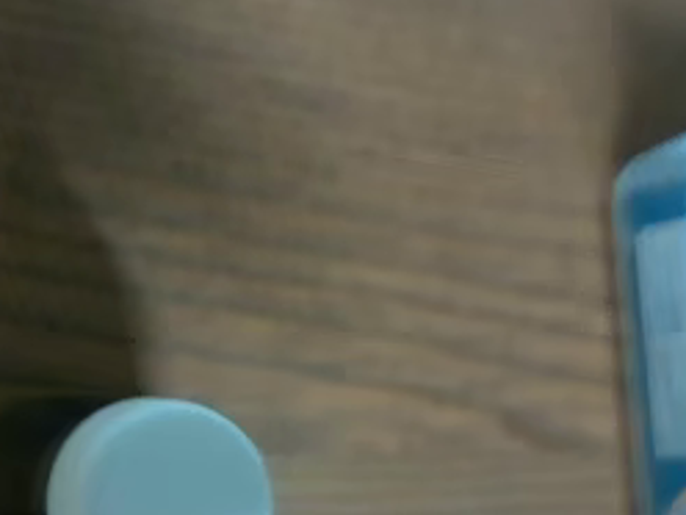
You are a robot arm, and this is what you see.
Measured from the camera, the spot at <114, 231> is 23.5 cm away.
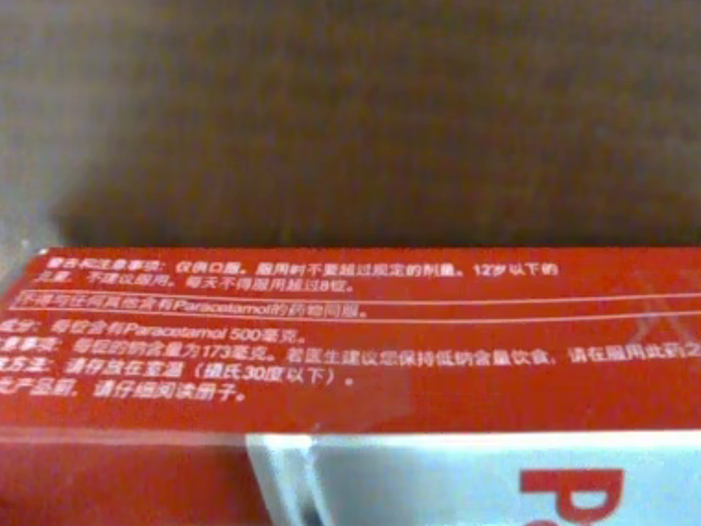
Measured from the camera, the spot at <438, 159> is 6.6 cm away.
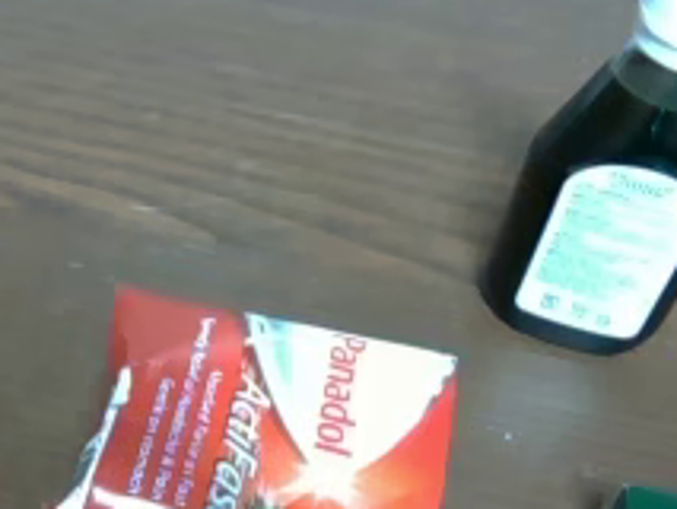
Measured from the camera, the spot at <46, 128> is 34.0 cm away.
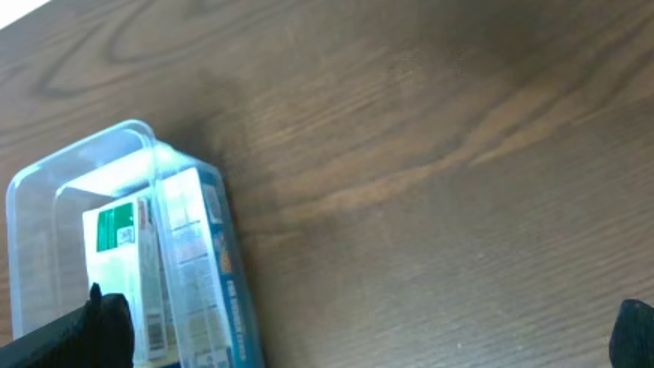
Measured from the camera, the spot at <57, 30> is 54.3 cm away.
